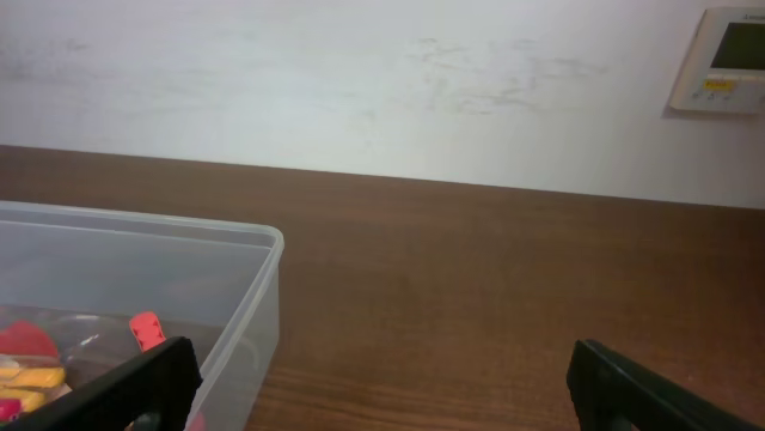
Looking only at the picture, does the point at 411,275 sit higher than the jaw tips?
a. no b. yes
b. yes
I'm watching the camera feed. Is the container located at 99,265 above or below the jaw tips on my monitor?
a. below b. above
b. above
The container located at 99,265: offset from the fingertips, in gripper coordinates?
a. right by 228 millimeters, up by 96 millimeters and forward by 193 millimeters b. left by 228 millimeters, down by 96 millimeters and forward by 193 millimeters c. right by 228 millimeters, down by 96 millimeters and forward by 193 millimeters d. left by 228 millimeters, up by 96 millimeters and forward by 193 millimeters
b. left by 228 millimeters, down by 96 millimeters and forward by 193 millimeters
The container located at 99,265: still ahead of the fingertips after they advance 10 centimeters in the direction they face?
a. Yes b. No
a. Yes
